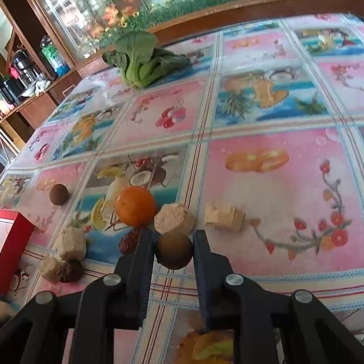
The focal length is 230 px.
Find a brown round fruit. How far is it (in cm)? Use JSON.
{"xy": [174, 249], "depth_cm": 10.8}
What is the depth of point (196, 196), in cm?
18.1
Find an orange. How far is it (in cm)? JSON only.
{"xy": [135, 205], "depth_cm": 16.9}
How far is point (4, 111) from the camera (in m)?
1.523
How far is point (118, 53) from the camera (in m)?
0.357
